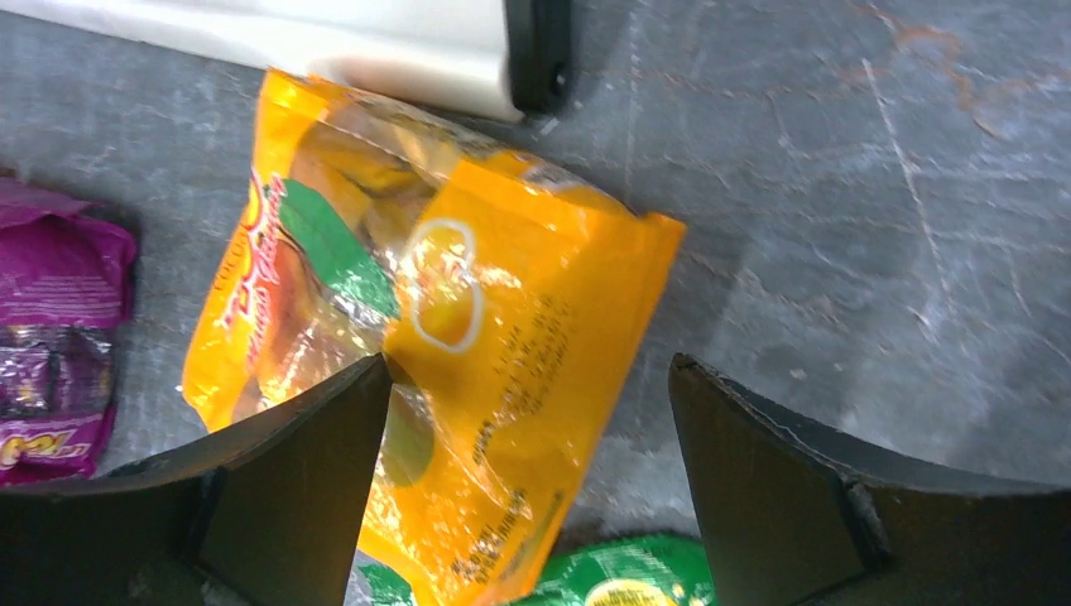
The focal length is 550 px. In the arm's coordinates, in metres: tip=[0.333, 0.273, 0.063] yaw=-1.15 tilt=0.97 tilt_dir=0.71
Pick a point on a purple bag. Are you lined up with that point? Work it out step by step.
Purple bag: pixel (68, 253)
Spot straight below the gripper: (526, 366)
Gap right in the picture ≈ -0.256 m
Gap up in the picture ≈ 0.045 m
Picture right, in the arm's axes = (cos(yaw), sin(yaw)) = (cos(-1.15), sin(-1.15)) = (0.408, -0.913)
Picture up, in the arm's axes = (-sin(yaw), cos(yaw)) = (0.913, 0.408)
Move = gap right × picture right + gap up × picture up = -0.256 × (0.408, -0.913) + 0.045 × (0.913, 0.408) = (-0.063, 0.252) m
Goal = tip + move = (0.333, 0.273) + (-0.063, 0.252) = (0.270, 0.525) m
Distance to move = √((-0.063)² + 0.252²) = 0.260 m
Lined up (within 0.02 m)? 0.260 ≥ 0.02, so no
